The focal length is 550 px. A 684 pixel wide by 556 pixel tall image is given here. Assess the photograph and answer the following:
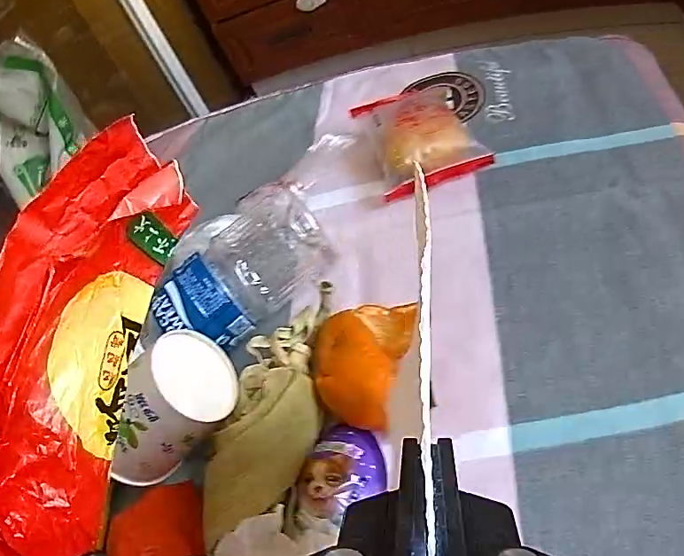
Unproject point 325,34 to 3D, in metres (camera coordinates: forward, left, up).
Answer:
(1.373, 0.061, 0.657)

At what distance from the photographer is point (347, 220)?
0.391 m

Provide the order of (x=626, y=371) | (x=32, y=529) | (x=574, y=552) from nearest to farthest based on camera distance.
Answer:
(x=32, y=529) → (x=574, y=552) → (x=626, y=371)

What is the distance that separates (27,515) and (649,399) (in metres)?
0.273

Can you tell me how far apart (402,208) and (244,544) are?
243mm

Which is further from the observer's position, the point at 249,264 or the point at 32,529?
the point at 249,264

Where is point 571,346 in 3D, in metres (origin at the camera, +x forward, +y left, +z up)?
(0.272, -0.122, -0.036)

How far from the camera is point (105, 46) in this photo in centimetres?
103.3

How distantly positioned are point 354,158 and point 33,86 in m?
0.944

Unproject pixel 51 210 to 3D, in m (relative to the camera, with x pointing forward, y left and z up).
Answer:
(0.162, 0.097, 0.023)

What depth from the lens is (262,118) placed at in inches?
20.56

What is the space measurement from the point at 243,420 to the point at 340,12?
1310 mm

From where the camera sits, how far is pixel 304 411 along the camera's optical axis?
0.268 meters

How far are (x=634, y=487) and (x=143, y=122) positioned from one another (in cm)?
120.6

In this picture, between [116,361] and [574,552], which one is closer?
[116,361]

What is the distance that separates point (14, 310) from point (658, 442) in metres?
0.274

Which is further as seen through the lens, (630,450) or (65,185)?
(630,450)

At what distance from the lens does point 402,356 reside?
27.7 cm

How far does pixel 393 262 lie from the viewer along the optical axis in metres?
0.353

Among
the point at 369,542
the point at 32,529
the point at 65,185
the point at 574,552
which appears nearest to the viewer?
the point at 369,542

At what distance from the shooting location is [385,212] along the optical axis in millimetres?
383

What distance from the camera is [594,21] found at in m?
1.196

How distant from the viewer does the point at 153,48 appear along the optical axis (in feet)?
3.846
